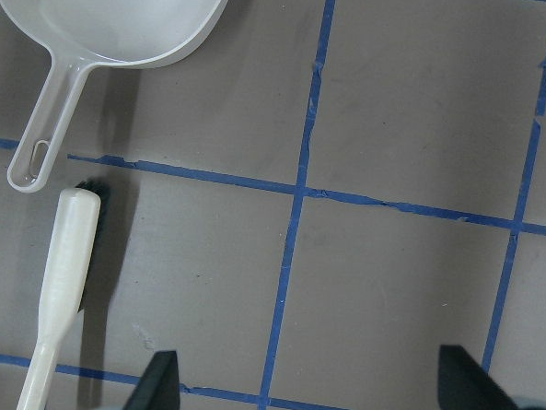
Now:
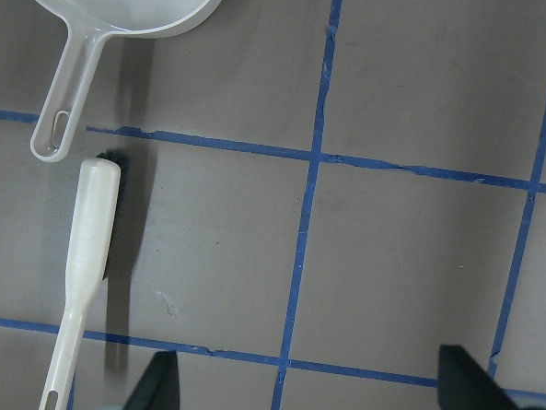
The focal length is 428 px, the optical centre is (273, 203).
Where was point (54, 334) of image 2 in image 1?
[25, 368]
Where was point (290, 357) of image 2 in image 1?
[270, 395]
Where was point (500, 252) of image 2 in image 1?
[484, 291]
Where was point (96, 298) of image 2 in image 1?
[70, 330]
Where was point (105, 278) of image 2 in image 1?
[81, 310]
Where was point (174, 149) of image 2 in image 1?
[157, 180]
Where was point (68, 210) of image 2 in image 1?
[45, 239]
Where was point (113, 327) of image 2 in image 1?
[87, 362]
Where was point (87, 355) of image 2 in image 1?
[58, 390]
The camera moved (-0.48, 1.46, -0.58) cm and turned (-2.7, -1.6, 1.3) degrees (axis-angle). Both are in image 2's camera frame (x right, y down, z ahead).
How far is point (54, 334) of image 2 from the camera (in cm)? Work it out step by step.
Match in image 1: (25, 368)
Lens distortion: small
Corrected for the turn = (25, 368) rotated by (2.7, 1.6, -1.3) degrees = (48, 348)
Parallax in y = 348 - 334 = 14 px
Pixels from centre = 348 - 203 = 145 px
Depth = (focal length * move down - pixels from centre * move ahead) / parallax = (428 * 1.46 - 145 * (-0.58)) / 14 = (624.88 - (-84.1)) / 14 = 708.98 / 14 = 50.6 cm
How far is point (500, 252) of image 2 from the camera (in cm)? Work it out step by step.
Match in image 1: (484, 291)
Lens distortion: small
Corrected for the turn = (484, 291) rotated by (2.7, 1.6, -1.3) degrees = (499, 266)
Parallax in y = 266 - 252 = 14 px
Pixels from centre = 266 - 203 = 63 px
Depth = (focal length * move down - pixels from centre * move ahead) / parallax = (428 * 1.46 - 63 * (-0.58)) / 14 = (624.88 - (-36.54)) / 14 = 661.42 / 14 = 47.2 cm
